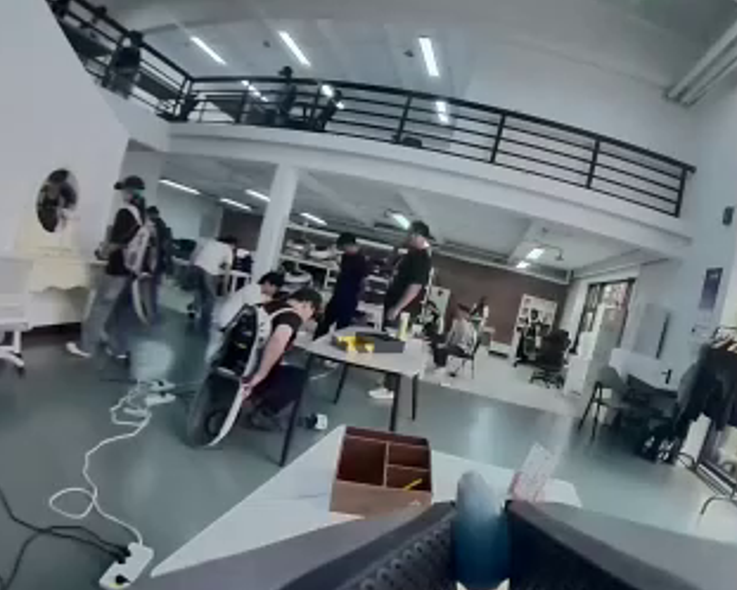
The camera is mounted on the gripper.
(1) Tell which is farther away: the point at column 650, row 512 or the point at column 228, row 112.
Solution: point at column 228, row 112
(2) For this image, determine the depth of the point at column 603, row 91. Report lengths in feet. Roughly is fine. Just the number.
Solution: 12
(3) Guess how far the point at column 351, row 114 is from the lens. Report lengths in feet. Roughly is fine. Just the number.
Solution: 16
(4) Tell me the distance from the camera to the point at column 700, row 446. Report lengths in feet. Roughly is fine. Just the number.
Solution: 8
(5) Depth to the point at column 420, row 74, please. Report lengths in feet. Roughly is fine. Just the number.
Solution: 16
